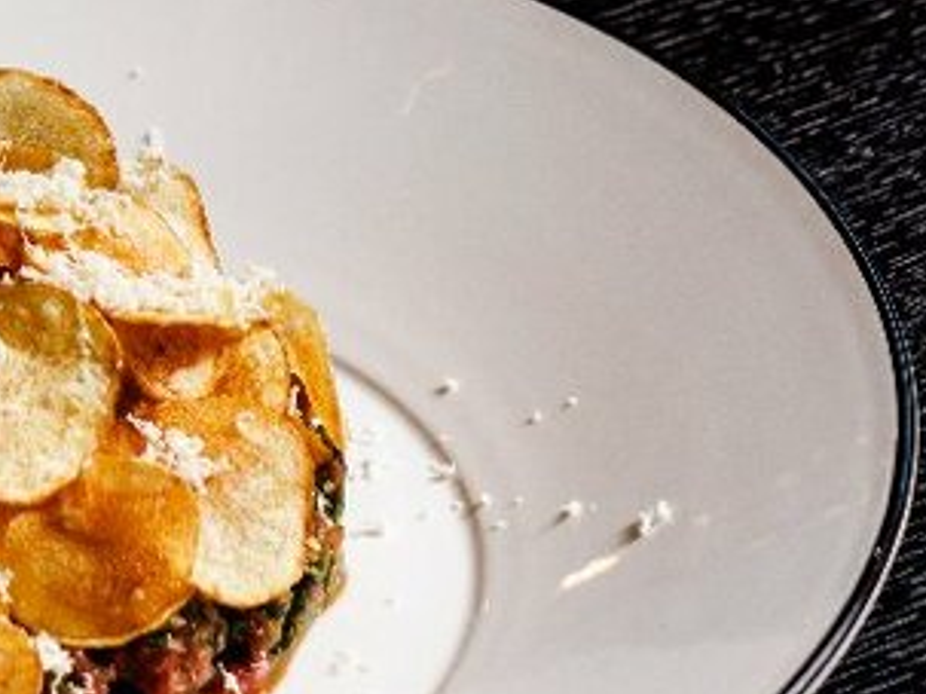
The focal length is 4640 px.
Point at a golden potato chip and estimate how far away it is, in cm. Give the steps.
Position in the image: (99, 551)
Opposite edges: (13, 579), (197, 521)
Span in pixels = √((197 − 13)² + (579 − 521)²) = 193 px
True span ≈ 2.8 cm
Distance = focal length × true span / span in pixels = 4640 × 2.8 / 193 = 67.3 cm
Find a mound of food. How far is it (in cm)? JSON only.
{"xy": [13, 450], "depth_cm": 67.7}
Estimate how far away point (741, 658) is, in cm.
65.9
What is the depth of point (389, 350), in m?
0.78
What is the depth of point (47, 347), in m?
0.69
